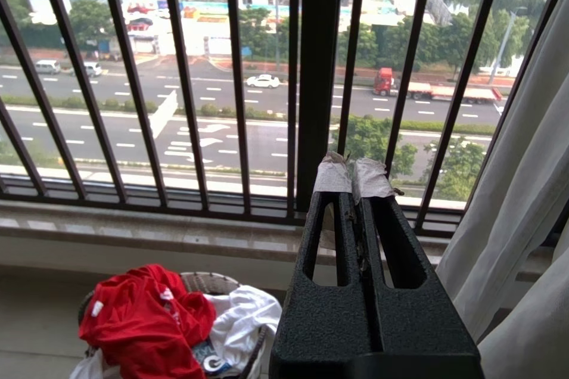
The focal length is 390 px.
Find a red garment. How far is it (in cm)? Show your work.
Location: (155, 317)
Opposite edges: (81, 323), (211, 326)
Span in pixels = √((211 − 81)² + (326 − 323)²) = 130 px
Real span ≈ 26.9 cm
Depth = focal length × real span ÷ span in pixels = 390 × 26.9 ÷ 130 = 80.7 cm
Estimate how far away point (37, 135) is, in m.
1.07
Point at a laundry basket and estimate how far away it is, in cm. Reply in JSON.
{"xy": [211, 283], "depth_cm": 96.4}
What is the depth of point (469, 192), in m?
1.12
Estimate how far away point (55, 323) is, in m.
1.21
